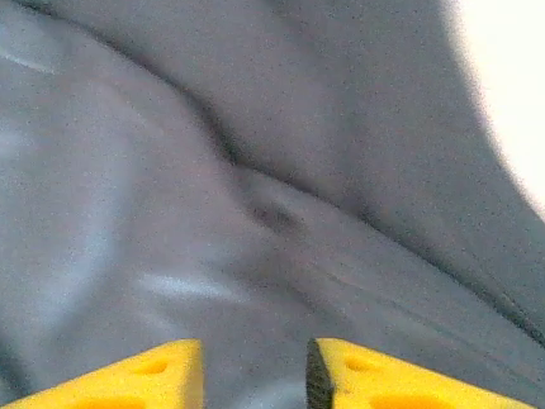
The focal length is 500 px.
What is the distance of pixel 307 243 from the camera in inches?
7.64

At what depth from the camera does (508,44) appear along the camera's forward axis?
161 millimetres

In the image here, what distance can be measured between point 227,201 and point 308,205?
33 mm

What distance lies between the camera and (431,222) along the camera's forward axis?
17.9 cm

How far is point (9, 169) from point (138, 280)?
8.2 cm

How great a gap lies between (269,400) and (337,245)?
0.244ft

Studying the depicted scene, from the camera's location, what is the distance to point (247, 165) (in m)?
0.195

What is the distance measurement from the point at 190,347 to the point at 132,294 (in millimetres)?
145

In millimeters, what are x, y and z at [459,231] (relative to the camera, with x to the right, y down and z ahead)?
(65, 9, 177)

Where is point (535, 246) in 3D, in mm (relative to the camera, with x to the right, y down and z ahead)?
(88, 14, 171)

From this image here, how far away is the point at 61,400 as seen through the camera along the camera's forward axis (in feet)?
0.226

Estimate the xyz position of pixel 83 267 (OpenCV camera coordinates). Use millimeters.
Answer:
(-88, 29, 228)

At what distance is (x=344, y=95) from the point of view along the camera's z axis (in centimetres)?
17.9

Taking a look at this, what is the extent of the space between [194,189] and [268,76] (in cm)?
5.5

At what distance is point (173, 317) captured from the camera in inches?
8.60

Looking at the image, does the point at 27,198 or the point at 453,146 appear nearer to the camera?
the point at 453,146

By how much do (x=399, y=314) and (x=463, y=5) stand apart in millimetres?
110

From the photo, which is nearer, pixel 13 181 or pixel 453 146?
pixel 453 146

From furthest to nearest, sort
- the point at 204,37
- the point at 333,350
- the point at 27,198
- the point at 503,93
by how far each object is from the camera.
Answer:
the point at 27,198, the point at 204,37, the point at 503,93, the point at 333,350

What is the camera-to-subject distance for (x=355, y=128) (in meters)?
0.181

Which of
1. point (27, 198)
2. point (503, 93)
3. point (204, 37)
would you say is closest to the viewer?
point (503, 93)

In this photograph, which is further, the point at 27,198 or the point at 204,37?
the point at 27,198

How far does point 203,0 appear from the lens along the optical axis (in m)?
0.188
